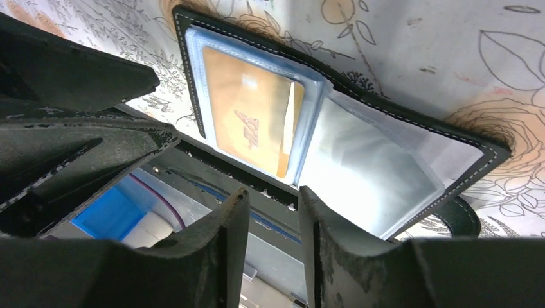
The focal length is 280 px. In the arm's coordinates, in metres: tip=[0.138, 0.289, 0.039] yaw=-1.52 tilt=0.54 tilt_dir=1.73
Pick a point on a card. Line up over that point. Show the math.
Card: pixel (247, 115)
Spot straight below the gripper: (296, 157)
Gap right in the picture ≈ -0.032 m
Gap up in the picture ≈ 0.019 m
Picture right, in the arm's axes = (cos(yaw), sin(yaw)) = (cos(-1.52), sin(-1.52)) = (0.051, -0.999)
Picture up, in the arm's axes = (-sin(yaw), cos(yaw)) = (0.999, 0.051)
Move = gap right × picture right + gap up × picture up = -0.032 × (0.051, -0.999) + 0.019 × (0.999, 0.051) = (0.017, 0.033) m
Target = tip + move = (0.138, 0.289) + (0.017, 0.033) = (0.155, 0.322) m
Distance to move = √(0.017² + 0.033²) = 0.037 m
Lined up to begin with (within 0.02 m)? 0.037 ≥ 0.02, so no
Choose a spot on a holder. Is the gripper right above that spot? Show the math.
Holder: pixel (385, 160)
Spot straight below the gripper: (296, 157)
Gap right in the picture ≈ 0.044 m
Gap up in the picture ≈ 0.026 m
Picture right, in the arm's axes = (cos(yaw), sin(yaw)) = (cos(-1.52), sin(-1.52)) = (0.051, -0.999)
Picture up, in the arm's axes = (-sin(yaw), cos(yaw)) = (0.999, 0.051)
Move = gap right × picture right + gap up × picture up = 0.044 × (0.051, -0.999) + 0.026 × (0.999, 0.051) = (0.028, -0.043) m
Target = tip + move = (0.138, 0.289) + (0.028, -0.043) = (0.166, 0.246) m
Distance to move = √(0.028² + (-0.043)²) = 0.051 m
Lined up (within 0.02 m)? 0.051 ≥ 0.02, so no
